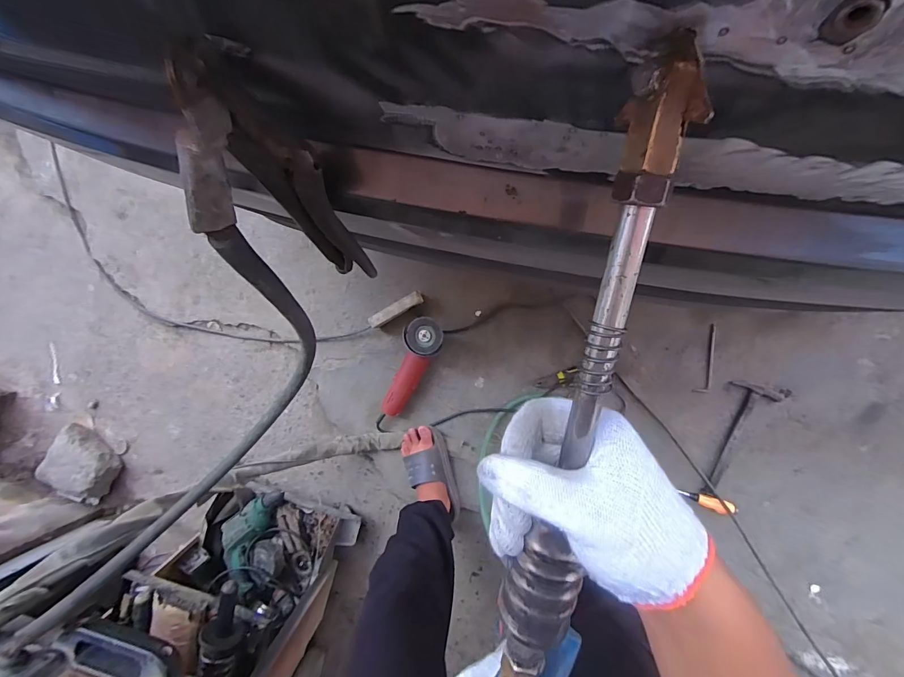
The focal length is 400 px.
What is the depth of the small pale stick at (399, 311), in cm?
110.7
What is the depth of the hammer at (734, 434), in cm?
101.6
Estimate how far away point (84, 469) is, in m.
1.17
